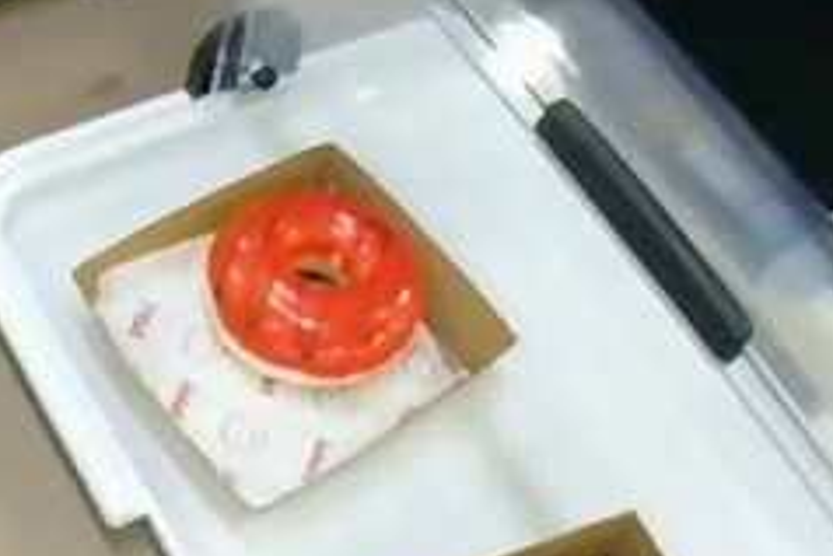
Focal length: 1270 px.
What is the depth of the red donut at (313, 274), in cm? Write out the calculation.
True size ≈ 8.7 cm
Edges: (211, 284), (421, 284)
Size in the image = 421 - 211 = 210 px
Depth = focal length * true size / size in the image = 1270 * 8.7 / 210 = 52.6 cm
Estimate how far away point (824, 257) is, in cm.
38.4
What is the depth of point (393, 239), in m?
0.534
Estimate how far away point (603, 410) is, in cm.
54.9
